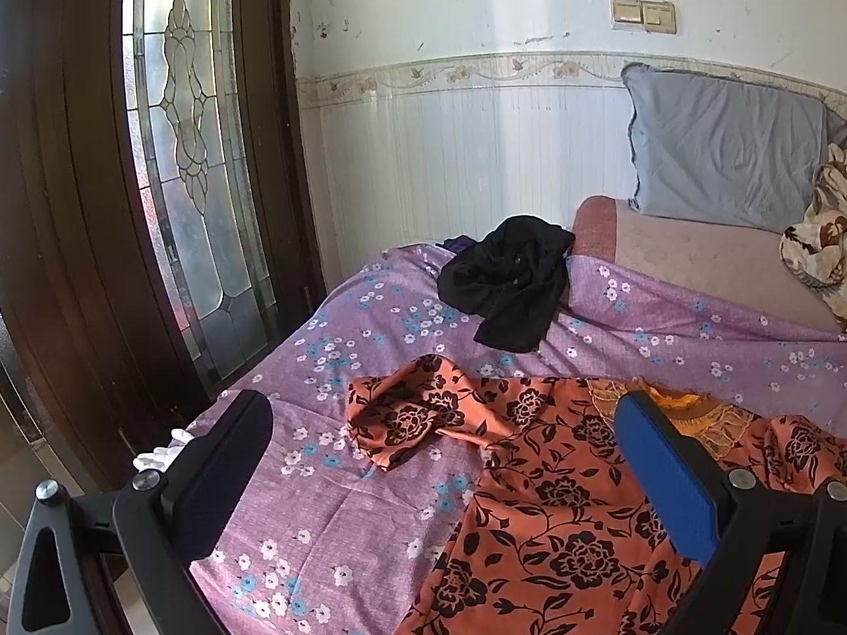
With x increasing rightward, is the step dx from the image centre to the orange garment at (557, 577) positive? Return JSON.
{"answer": "yes"}
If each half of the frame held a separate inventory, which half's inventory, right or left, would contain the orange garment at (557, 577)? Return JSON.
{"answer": "right"}
